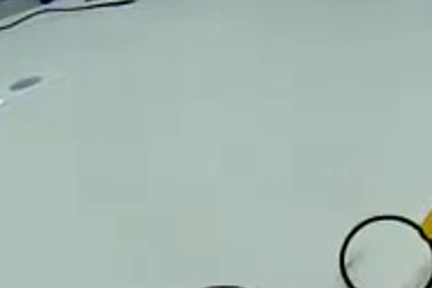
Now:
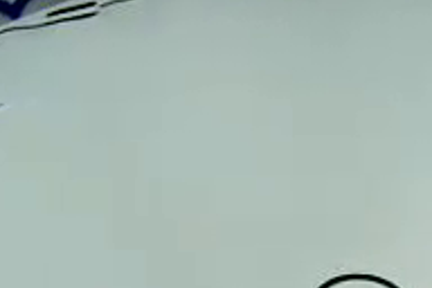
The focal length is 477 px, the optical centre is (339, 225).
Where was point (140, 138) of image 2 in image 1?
[183, 114]
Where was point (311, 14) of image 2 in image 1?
[345, 14]
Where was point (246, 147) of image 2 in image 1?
[284, 127]
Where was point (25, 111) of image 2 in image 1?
[68, 84]
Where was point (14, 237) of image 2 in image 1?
[60, 193]
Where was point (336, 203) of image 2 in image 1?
[368, 180]
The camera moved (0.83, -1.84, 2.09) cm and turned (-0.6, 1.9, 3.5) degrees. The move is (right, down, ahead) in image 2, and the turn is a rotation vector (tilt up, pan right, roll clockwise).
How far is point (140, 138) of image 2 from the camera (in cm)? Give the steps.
Match in image 1: (183, 114)
Lens distortion: too large to triangulate
Estimated depth ≈ 33.1 cm
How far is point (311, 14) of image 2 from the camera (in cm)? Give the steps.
Match in image 1: (345, 14)
Lens distortion: too large to triangulate
Estimated depth ≈ 65.1 cm
